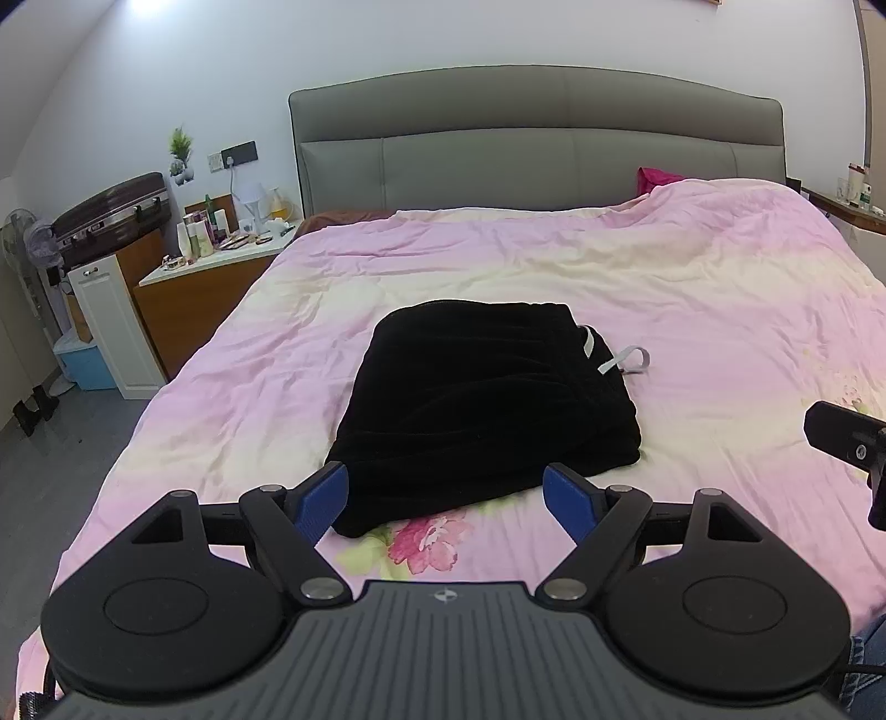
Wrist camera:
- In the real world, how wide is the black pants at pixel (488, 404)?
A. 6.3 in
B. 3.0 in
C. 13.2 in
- C. 13.2 in
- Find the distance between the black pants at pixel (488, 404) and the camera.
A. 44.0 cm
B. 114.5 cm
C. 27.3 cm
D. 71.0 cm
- A. 44.0 cm
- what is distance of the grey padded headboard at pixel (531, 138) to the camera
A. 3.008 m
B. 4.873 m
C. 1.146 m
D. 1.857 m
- C. 1.146 m
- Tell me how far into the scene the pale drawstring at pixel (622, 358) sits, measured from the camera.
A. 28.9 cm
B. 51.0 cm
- B. 51.0 cm
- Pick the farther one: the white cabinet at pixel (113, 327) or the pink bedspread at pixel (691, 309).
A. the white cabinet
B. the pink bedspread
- A. the white cabinet
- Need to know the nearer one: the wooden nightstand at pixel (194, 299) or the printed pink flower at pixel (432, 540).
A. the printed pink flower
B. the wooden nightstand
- A. the printed pink flower
